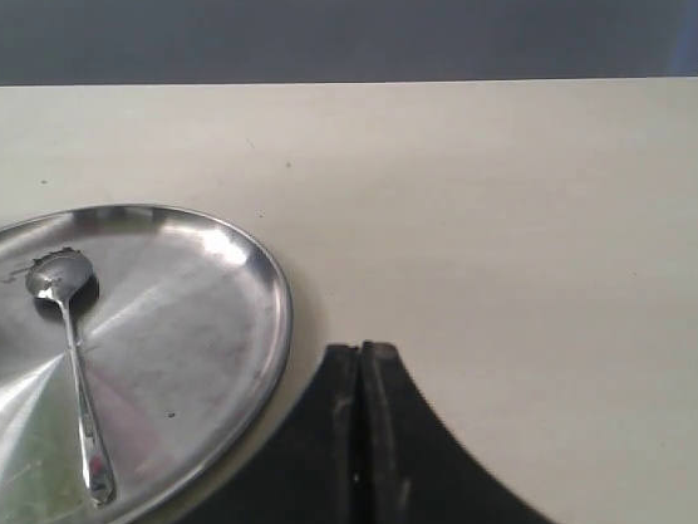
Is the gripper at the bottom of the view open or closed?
The gripper appears to be closed, with its two dark fingers together.

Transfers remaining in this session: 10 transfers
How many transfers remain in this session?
10 transfers

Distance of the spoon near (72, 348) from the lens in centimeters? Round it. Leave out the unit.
36

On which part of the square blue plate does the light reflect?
The plate is not square and blue; it is round and silver in colour, and light reflects near its rim.

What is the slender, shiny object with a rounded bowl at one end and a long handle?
It is a metal spoon.

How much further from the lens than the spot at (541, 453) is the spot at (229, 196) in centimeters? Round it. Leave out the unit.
18

